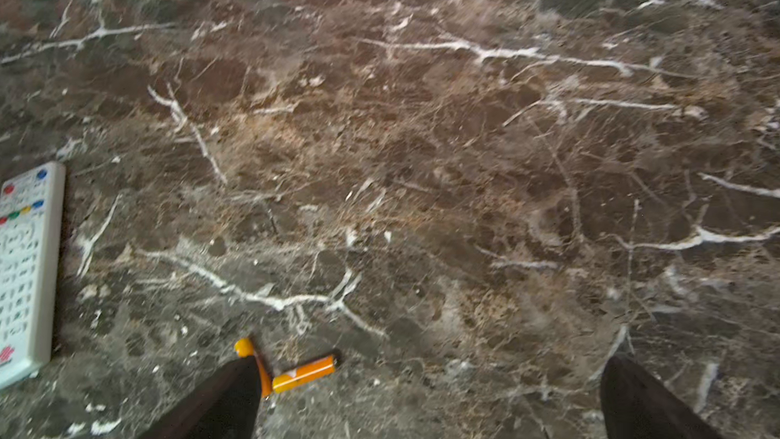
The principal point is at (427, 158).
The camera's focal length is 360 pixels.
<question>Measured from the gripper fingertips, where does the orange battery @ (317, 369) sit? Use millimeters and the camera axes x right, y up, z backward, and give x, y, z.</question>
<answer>(-74, -73, -149)</answer>
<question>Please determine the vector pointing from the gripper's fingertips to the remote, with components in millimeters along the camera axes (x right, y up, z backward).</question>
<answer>(-309, -57, -169)</answer>
